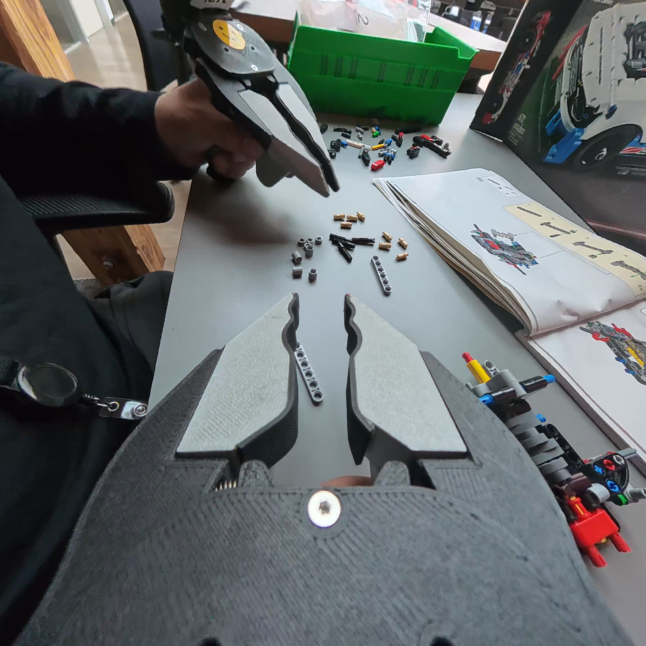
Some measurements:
The surface at (642, 575) sits 141 mm from the camera.
The distance between the lens and the surface at (386, 405) is 75 mm.
The Euclidean distance from the surface at (500, 167) to the surface at (642, 575) measures 482 mm.
The surface at (500, 167) lies at roughly 424 mm from the camera.
The estimated depth of the surface at (574, 148) from the camera is 369 mm.
The estimated depth of the surface at (24, 62) from the camera is 540 mm.
The distance separating the surface at (250, 290) and the surface at (574, 148) is roughly 477 mm.
In the real scene, the surface at (386, 405) and the surface at (24, 62) are separated by 941 mm, point to point.
